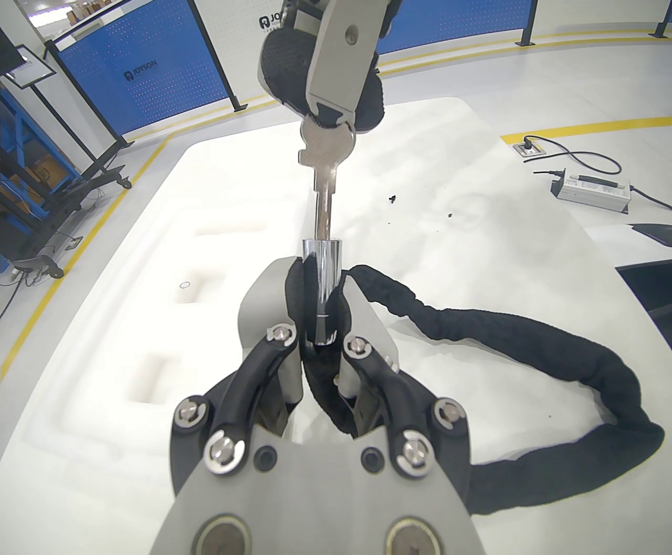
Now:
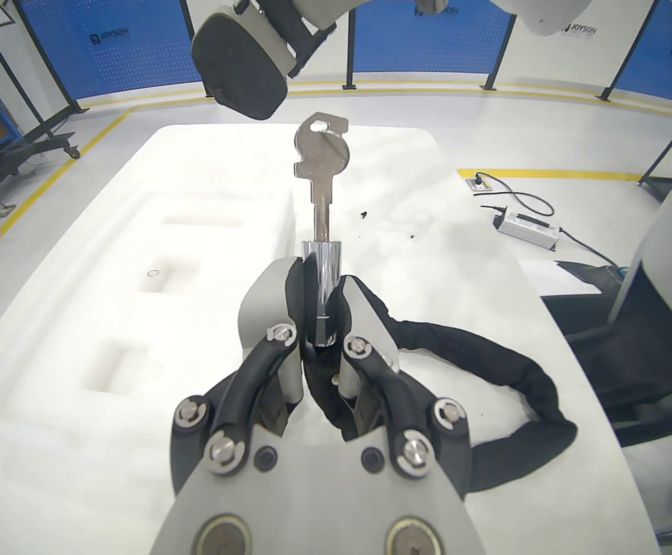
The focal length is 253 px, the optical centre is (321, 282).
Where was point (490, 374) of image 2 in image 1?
[554, 368]
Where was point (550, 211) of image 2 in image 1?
[617, 168]
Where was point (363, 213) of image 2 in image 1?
[392, 198]
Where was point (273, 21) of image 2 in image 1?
moved
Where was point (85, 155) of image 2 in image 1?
[136, 184]
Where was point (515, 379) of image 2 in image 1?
[586, 372]
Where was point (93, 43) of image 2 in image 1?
[127, 80]
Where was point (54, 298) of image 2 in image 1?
[102, 317]
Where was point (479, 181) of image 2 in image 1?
[528, 145]
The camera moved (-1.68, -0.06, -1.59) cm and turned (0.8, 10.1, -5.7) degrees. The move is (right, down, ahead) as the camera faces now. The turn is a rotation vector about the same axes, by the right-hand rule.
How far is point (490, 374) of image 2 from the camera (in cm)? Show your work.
Match in image 1: (554, 368)
Lens distortion: too large to triangulate
Depth by eye ≈ 20.8 cm
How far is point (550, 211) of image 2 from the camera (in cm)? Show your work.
Match in image 1: (617, 168)
Lens distortion: too large to triangulate
Depth by eye ≈ 131.4 cm
